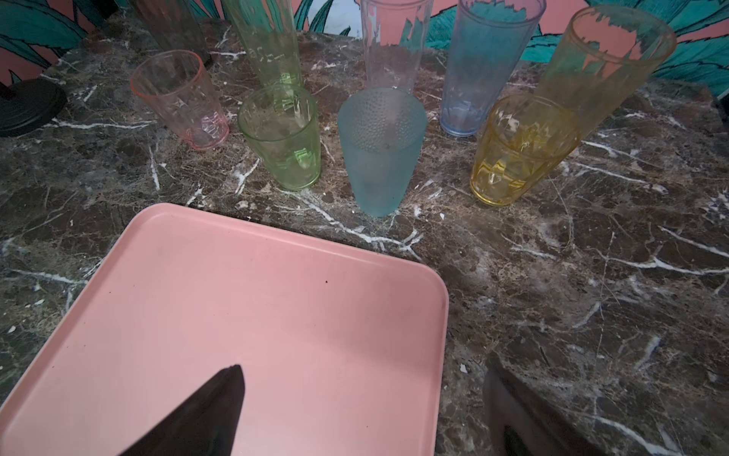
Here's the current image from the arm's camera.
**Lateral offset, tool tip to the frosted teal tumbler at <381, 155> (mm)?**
Right by 20 millimeters

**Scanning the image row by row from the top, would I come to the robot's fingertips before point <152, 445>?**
Yes

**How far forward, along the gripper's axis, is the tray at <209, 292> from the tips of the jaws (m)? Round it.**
0.17 meters

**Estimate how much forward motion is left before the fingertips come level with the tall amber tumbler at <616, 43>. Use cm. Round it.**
23 centimeters

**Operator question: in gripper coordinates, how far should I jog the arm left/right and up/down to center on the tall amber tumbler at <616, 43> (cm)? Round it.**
Right by 25 centimeters, up by 13 centimeters

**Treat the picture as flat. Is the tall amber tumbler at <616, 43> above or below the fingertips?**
Above

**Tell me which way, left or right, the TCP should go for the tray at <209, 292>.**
Left

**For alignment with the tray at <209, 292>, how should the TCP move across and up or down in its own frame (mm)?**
Left by 164 millimeters, down by 90 millimeters

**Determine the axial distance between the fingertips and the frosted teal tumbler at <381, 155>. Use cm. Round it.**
16 centimeters

